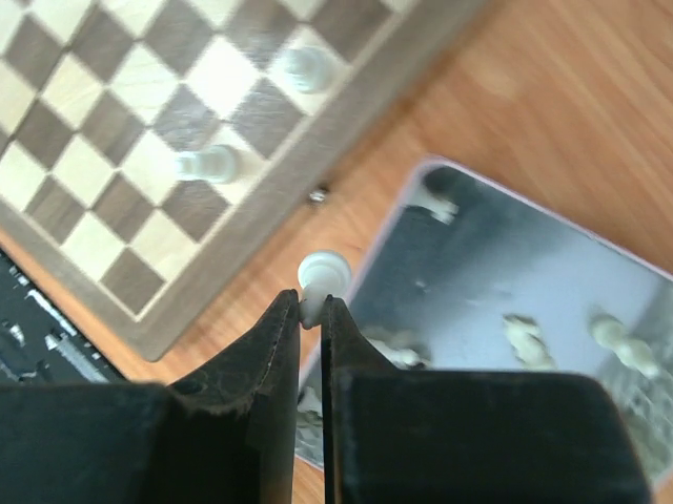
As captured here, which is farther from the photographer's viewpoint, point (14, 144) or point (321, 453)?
point (321, 453)

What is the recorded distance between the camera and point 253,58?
0.715 feet

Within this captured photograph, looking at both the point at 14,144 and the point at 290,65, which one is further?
the point at 14,144

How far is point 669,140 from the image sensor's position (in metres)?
0.221

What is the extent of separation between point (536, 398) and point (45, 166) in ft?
0.939

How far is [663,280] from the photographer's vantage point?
9.22 inches

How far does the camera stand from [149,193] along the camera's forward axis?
0.244 m

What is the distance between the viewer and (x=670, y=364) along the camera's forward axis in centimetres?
24.0

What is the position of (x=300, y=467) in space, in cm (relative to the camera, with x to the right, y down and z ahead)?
(-2.4, 14.4, 30.0)

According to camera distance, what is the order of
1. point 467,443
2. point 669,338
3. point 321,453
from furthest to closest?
point 321,453, point 669,338, point 467,443

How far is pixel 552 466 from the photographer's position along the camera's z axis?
0.099 ft

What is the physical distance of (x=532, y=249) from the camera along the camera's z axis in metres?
0.240

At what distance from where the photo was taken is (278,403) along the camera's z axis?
97 mm

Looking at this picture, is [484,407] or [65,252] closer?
[484,407]

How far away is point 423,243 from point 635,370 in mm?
134

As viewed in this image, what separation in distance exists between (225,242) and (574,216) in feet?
0.607

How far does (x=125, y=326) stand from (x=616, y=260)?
27.6cm

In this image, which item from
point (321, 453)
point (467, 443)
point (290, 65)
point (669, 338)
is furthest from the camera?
point (321, 453)

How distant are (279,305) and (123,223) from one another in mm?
161

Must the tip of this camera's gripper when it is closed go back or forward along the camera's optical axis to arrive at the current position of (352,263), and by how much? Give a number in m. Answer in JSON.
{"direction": "forward", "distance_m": 0.112}

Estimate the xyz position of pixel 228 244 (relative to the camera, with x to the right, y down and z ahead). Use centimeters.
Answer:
(-5.8, -0.4, 24.4)

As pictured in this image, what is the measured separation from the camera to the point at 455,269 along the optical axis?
0.249 m

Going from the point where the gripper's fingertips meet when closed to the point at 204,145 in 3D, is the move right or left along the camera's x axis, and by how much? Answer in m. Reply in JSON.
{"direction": "left", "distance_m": 0.060}

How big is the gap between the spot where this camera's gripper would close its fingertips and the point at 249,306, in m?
0.137

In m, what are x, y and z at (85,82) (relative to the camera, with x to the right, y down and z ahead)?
(-0.133, -0.090, 0.234)

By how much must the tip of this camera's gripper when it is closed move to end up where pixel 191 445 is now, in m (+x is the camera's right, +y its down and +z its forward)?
(-0.007, 0.003, -0.102)
